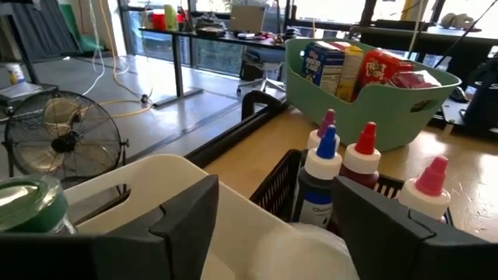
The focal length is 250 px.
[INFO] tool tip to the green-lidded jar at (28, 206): 0.116 m
